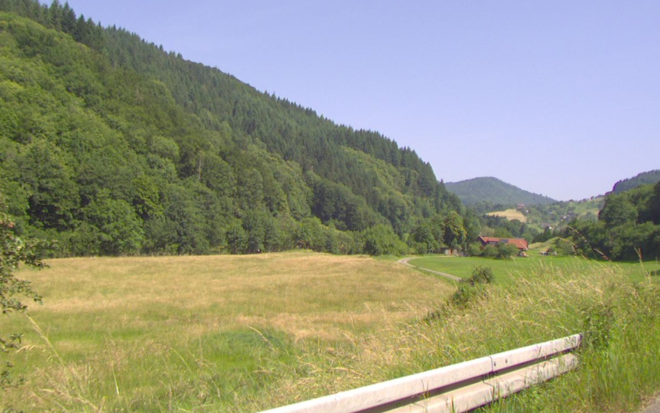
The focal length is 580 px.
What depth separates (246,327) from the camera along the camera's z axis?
151ft

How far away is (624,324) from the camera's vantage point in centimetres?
692

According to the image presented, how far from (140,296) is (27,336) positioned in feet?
78.1

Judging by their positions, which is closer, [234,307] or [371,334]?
[371,334]

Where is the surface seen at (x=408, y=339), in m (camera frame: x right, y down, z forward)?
(5.60, 9.42, 43.37)

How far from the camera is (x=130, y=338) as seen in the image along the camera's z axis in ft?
128

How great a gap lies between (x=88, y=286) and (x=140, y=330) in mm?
29816

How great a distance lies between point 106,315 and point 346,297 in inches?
1313

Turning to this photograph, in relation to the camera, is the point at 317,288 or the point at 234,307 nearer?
the point at 234,307

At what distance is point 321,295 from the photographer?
6948 centimetres

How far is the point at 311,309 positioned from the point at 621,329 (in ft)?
179

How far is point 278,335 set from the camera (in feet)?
143

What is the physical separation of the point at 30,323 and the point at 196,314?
14.0 meters

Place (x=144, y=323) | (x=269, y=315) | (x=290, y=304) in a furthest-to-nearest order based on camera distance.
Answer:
(x=290, y=304) → (x=269, y=315) → (x=144, y=323)

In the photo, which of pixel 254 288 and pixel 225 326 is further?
pixel 254 288

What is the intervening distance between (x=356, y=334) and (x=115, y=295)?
28.2 meters

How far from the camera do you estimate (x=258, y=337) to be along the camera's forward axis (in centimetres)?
4157

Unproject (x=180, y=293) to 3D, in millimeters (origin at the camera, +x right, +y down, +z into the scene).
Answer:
(-16466, 9211, 61840)

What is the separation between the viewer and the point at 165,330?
4258cm

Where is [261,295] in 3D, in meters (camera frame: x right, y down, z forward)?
(-7.54, 9.41, 62.78)

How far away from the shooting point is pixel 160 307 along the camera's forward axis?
5076cm

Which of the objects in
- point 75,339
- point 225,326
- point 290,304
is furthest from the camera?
point 290,304

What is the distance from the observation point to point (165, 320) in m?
46.1
